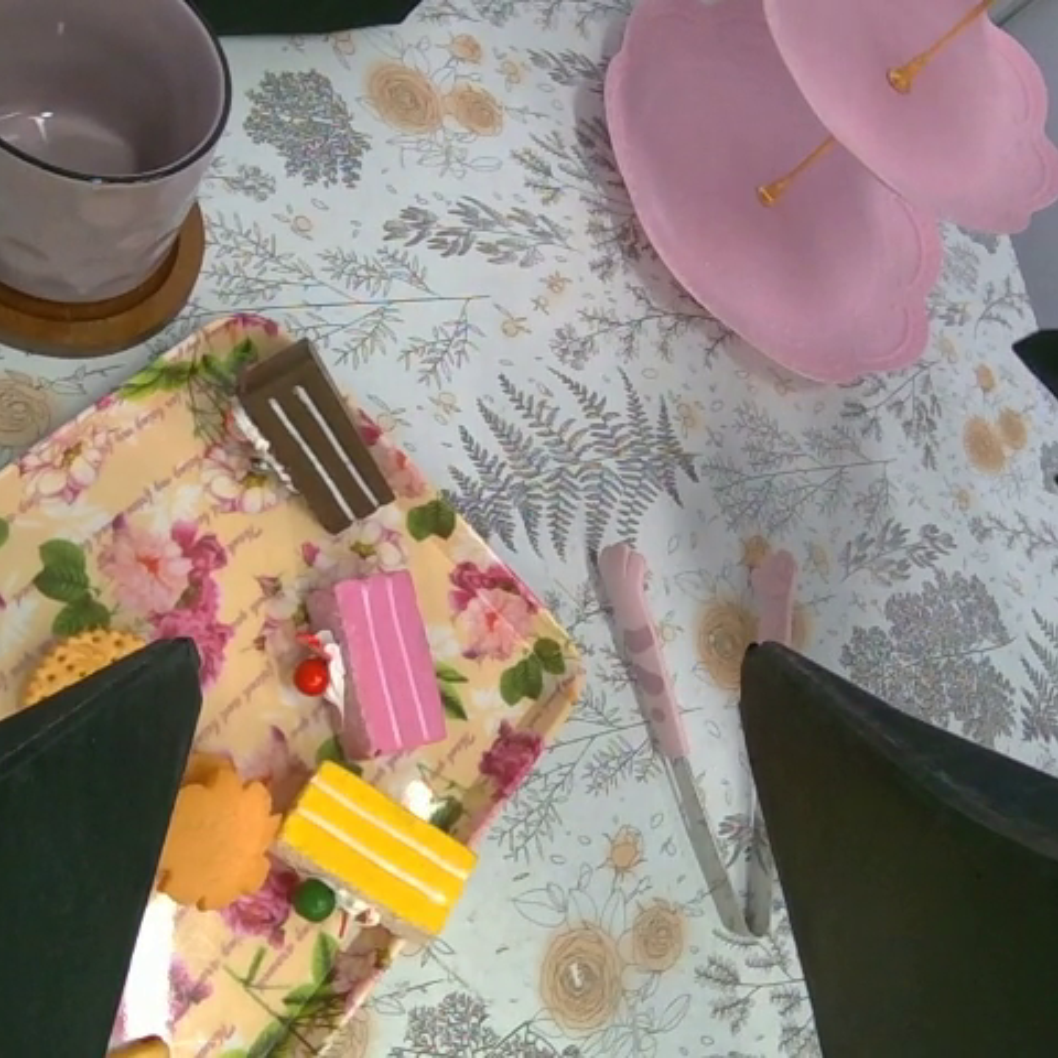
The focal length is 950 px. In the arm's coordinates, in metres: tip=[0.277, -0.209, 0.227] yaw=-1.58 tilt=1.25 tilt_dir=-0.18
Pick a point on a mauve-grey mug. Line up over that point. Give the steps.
Mauve-grey mug: pixel (73, 87)
Going straight down, the gripper lands at: (186, 774)
Error right in the image ~ -0.074 m
Error up in the image ~ 0.233 m
Image right, in the arm's axes = (cos(yaw), sin(yaw)) = (cos(-1.58), sin(-1.58)) = (-0.009, -1.000)
Image up, in the arm's axes = (-sin(yaw), cos(yaw)) = (1.000, -0.009)
Move = error right * image right + error up * image up = -0.074 * (-0.009, -1.000) + 0.233 * (1.000, -0.009) = (0.234, 0.072) m
Target = tip + move = (0.277, -0.209) + (0.234, 0.072) = (0.511, -0.137) m
Length of the move = sqrt(0.234**2 + 0.072**2) = 0.245 m
Lined up before moving (within 0.02 m)? 0.245 >= 0.02, so no
